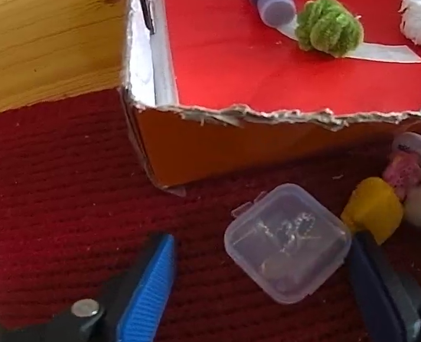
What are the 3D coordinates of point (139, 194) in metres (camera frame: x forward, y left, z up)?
(0.143, 0.028, -0.010)

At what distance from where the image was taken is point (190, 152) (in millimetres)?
120

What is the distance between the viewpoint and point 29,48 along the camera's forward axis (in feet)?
0.742

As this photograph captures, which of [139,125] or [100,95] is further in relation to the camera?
[100,95]

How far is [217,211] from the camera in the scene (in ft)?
0.444

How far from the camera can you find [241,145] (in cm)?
11.7

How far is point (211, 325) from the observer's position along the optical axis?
4.39 inches

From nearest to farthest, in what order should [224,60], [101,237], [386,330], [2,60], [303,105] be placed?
[386,330]
[101,237]
[303,105]
[224,60]
[2,60]

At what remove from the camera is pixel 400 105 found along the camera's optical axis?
0.149 m

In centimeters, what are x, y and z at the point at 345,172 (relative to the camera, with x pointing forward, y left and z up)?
(13.8, -5.4, -0.1)

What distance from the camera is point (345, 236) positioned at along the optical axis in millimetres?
114

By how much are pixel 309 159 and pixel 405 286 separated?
0.073 metres

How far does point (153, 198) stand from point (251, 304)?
55mm

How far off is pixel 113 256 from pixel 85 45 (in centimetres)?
15.2

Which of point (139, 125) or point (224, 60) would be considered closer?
point (139, 125)

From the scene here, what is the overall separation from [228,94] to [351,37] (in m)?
0.069

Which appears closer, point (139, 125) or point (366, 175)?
point (139, 125)

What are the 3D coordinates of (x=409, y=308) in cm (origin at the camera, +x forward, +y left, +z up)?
(7.1, -4.5, -3.3)

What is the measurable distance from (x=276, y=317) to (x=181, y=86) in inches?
4.46

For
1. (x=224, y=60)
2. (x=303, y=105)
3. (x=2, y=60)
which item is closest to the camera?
(x=303, y=105)

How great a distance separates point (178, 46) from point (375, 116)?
0.129 meters

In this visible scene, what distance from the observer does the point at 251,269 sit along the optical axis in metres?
0.117

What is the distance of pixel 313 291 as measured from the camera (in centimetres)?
11.1
